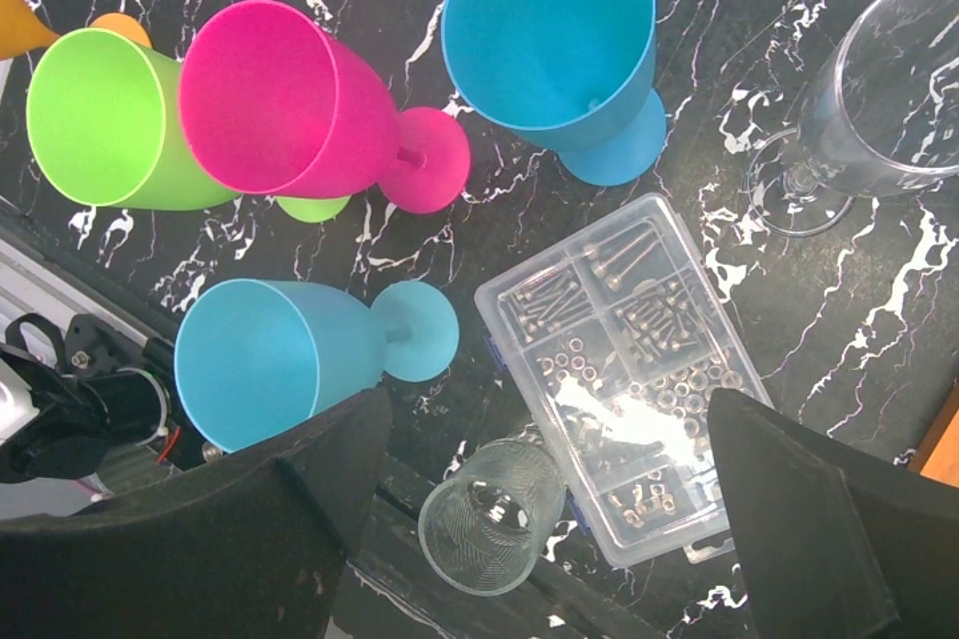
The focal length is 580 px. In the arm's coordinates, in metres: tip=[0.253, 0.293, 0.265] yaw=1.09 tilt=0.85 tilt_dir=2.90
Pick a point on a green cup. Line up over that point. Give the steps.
Green cup: pixel (112, 156)
Spot straight below the gripper: (637, 336)
Gap right in the picture ≈ -0.267 m
Gap up in the picture ≈ 0.101 m
Picture right, in the arm's axes = (cos(yaw), sin(yaw)) = (cos(1.09), sin(1.09)) = (0.462, 0.887)
Picture up, in the arm's axes = (-sin(yaw), cos(yaw)) = (-0.887, 0.462)
Move = gap right · picture right + gap up · picture up = -0.267 · (0.462, 0.887) + 0.101 · (-0.887, 0.462) = (-0.213, -0.190) m
Target = tip + move = (0.253, 0.293) + (-0.213, -0.190) = (0.040, 0.103) m
Distance to move = √((-0.213)² + (-0.190)²) = 0.285 m
Already lined up (within 0.02 m)? 0.285 ≥ 0.02, so no
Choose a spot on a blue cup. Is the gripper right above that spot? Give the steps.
Blue cup: pixel (285, 345)
Spot straight below the gripper: (637, 336)
Gap right in the picture ≈ -0.189 m
Gap up in the picture ≈ -0.001 m
Picture right, in the arm's axes = (cos(yaw), sin(yaw)) = (cos(1.09), sin(1.09)) = (0.462, 0.887)
Picture up, in the arm's axes = (-sin(yaw), cos(yaw)) = (-0.887, 0.462)
Move = gap right · picture right + gap up · picture up = -0.189 · (0.462, 0.887) + (-0.001) · (-0.887, 0.462) = (-0.086, -0.168) m
Target = tip + move = (0.253, 0.293) + (-0.086, -0.168) = (0.167, 0.125) m
Distance to move = √((-0.086)² + (-0.168)²) = 0.189 m
Lined up (within 0.02 m)? 0.189 ≥ 0.02, so no
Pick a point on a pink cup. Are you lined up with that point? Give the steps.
Pink cup: pixel (297, 127)
Spot straight below the gripper: (637, 336)
Gap right in the picture ≈ -0.181 m
Gap up in the picture ≈ 0.120 m
Picture right, in the arm's axes = (cos(yaw), sin(yaw)) = (cos(1.09), sin(1.09)) = (0.462, 0.887)
Picture up, in the arm's axes = (-sin(yaw), cos(yaw)) = (-0.887, 0.462)
Move = gap right · picture right + gap up · picture up = -0.181 · (0.462, 0.887) + 0.120 · (-0.887, 0.462) = (-0.190, -0.105) m
Target = tip + move = (0.253, 0.293) + (-0.190, -0.105) = (0.063, 0.188) m
Distance to move = √((-0.190)² + (-0.105)²) = 0.217 m
Lined up (within 0.02 m)? 0.217 ≥ 0.02, so no
